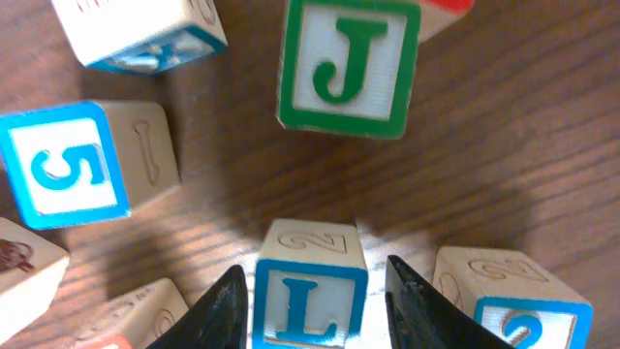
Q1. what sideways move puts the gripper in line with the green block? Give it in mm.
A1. It comes to 10 millimetres right.

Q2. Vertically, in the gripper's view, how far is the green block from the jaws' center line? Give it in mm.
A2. That's 67 millimetres up, gripper frame.

